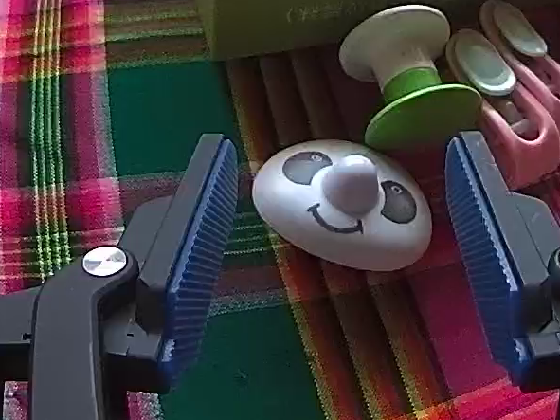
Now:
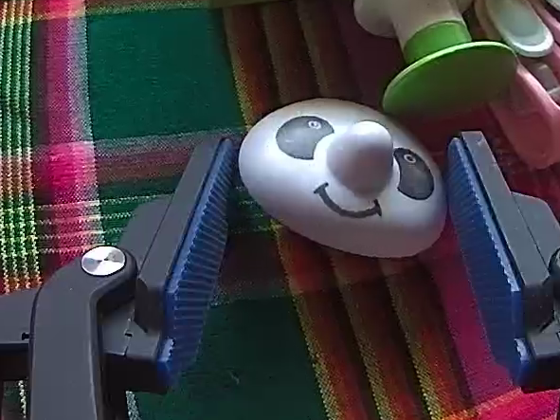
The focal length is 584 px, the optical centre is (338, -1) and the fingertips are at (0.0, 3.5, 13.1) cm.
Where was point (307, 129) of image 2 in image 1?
[310, 162]
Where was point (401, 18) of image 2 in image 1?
[380, 65]
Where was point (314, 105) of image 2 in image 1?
[313, 144]
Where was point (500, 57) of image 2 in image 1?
[467, 97]
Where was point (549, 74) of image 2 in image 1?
[513, 109]
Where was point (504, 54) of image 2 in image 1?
[470, 95]
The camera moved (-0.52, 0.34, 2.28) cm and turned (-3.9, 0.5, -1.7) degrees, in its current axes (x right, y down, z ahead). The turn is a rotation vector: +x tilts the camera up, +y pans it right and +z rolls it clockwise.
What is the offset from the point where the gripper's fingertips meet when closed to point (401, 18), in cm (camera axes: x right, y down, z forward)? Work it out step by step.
Match in image 1: (380, 65)
Lens distortion: small
Without the rotation = (380, 65) rotated by (3.9, -0.5, 1.7) degrees = (373, 26)
Disparity in x = 373 − 401 = -28 px
Pixels from centre = 373 − 338 = 35 px
Depth = (focal length × move right − pixels from centre × move ahead) / disparity = (584 × (-0.52) − 35 × 2.28) / (-28) = (-303.68 − 79.8) / (-28) = -383.48 / (-28) = 13.7 cm
Right of the camera = (x − centre x) × depth / focal length = (401 − 338) × 13.7 / 584 = 1.5 cm
Down from the camera = (y − centre y) × depth / focal length = (18 − (-1)) × 13.7 / 584 = 0.4 cm
From the fingertips = (right, down, depth) − fingertips = (1.5, 0.4, 13.7) − (0.0, 3.5, 13.1) = (1.5, -3.1, 0.6) cm
Between the fingers? no
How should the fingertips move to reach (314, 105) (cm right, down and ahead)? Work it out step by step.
Match in image 1: (313, 144)
Lens distortion: small
Without the rotation = (313, 144) rotated by (3.9, -0.5, 1.7) degrees = (305, 102)
Disparity in x = 305 − 314 = -9 px, too small to triangulate
Depth ≈ 12.4 cm
Right of the camera = (x − centre x) × depth / focal length = (314 − 338) × 12.4 / 584 = -0.5 cm
Down from the camera = (y − centre y) × depth / focal length = (105 − (-1)) × 12.4 / 584 = 2.3 cm
From the fingertips = (right, down, depth) − fingertips = (-0.5, 2.3, 12.4) − (0.0, 3.5, 13.1) = (-0.5, -1.2, -0.7) cm
Between the fingers? maybe
